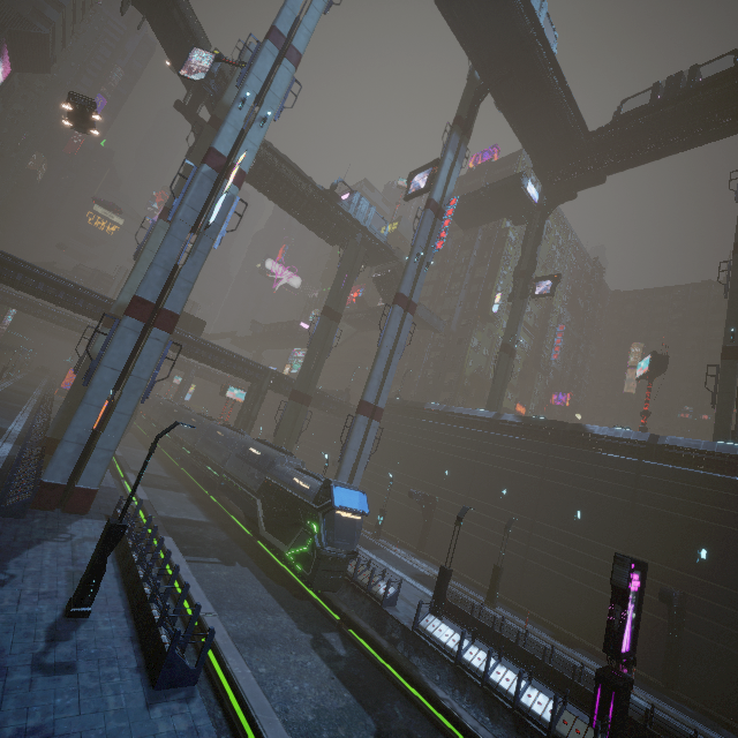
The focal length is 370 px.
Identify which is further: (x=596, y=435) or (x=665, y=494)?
(x=596, y=435)

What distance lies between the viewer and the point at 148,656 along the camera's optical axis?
30.4ft

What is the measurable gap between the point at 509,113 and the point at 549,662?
42682 mm

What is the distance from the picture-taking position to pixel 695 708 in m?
18.2

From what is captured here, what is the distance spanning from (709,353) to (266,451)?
8611 centimetres

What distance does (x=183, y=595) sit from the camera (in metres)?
11.1

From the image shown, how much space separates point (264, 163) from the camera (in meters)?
35.1

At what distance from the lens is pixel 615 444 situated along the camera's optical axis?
87.8 ft

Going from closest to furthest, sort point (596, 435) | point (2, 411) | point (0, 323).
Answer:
point (596, 435) → point (2, 411) → point (0, 323)

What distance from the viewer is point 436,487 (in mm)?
35219

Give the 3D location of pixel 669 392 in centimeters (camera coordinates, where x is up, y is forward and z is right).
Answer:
(-470, 7344, 5978)

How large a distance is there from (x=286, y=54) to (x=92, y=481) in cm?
2579

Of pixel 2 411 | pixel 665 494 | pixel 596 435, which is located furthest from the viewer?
pixel 2 411

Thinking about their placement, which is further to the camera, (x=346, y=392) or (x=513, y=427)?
(x=346, y=392)

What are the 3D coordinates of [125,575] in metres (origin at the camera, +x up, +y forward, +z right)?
(-7.08, 12.62, -8.34)

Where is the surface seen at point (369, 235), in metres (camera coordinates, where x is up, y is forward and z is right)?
(15.32, 42.44, 0.07)

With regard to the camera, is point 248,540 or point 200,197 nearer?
point 200,197

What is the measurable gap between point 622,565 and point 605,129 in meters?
39.3

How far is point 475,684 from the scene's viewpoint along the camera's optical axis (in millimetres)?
13664

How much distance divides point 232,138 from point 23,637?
2232 cm

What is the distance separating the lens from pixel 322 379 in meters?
77.7

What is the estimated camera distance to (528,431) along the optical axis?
31359mm

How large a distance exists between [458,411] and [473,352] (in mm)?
19302
